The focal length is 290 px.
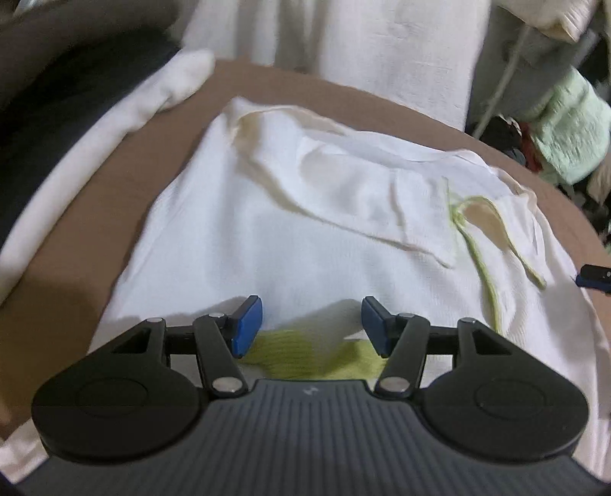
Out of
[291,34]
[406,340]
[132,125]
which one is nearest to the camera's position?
[406,340]

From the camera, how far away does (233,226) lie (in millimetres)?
203

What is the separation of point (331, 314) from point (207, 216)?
0.375 feet

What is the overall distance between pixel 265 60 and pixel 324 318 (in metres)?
0.712

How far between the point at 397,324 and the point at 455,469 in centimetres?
8.1

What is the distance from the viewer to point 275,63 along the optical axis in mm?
625

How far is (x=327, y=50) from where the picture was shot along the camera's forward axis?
540 millimetres

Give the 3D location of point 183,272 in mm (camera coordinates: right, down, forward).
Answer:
(-82, 13, 172)

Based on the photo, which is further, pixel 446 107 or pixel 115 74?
pixel 446 107

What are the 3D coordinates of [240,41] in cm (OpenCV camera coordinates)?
(-18.7, -57.0, 59.8)

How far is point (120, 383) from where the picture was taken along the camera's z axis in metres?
0.056

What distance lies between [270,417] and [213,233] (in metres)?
0.163

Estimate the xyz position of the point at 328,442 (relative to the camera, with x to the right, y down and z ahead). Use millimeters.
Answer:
(4, 37, 47)

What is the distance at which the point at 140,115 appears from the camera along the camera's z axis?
9.20 inches

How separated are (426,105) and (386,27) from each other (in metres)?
0.237

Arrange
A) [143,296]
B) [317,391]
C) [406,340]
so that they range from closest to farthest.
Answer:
[317,391] → [406,340] → [143,296]

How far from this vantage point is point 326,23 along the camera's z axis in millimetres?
500

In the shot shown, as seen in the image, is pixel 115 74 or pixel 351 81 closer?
pixel 115 74

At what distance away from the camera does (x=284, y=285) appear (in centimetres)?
18.4

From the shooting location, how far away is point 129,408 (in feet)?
0.159

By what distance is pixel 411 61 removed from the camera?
573 millimetres

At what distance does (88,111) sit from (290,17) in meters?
0.595

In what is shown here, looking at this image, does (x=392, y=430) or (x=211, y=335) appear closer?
(x=392, y=430)
